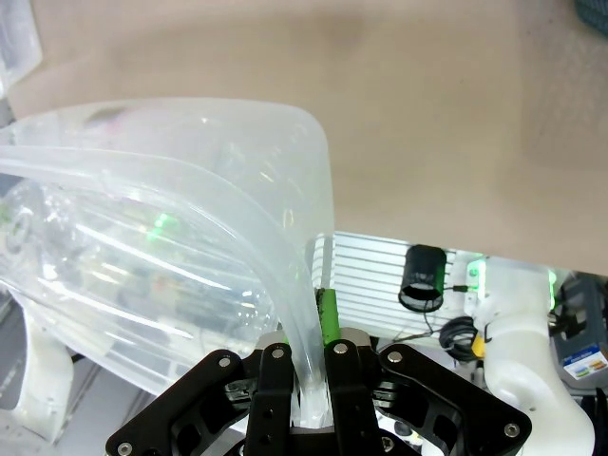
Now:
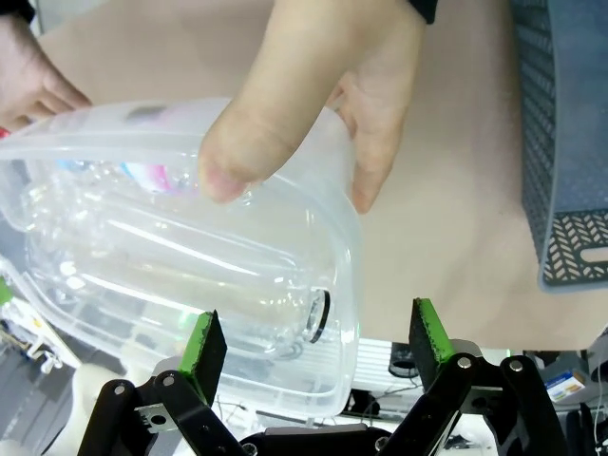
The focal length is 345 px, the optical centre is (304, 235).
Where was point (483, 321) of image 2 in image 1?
[534, 212]
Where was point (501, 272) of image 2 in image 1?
[560, 123]
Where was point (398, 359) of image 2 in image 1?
[409, 286]
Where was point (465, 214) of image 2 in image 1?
[504, 14]
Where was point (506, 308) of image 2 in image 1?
[567, 191]
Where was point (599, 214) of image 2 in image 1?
out of view
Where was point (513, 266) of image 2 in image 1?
[577, 115]
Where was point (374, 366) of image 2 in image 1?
[382, 303]
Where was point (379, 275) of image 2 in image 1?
[386, 118]
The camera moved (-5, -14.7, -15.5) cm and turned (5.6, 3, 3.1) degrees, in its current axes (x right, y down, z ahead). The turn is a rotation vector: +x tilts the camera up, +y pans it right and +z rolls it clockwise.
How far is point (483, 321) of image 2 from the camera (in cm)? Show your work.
Match in image 1: (534, 212)
Lens distortion: too large to triangulate
Depth by eye: about 50.1 cm
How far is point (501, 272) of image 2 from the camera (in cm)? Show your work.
Match in image 1: (560, 123)
Lens distortion: too large to triangulate
Depth by eye: about 43.2 cm
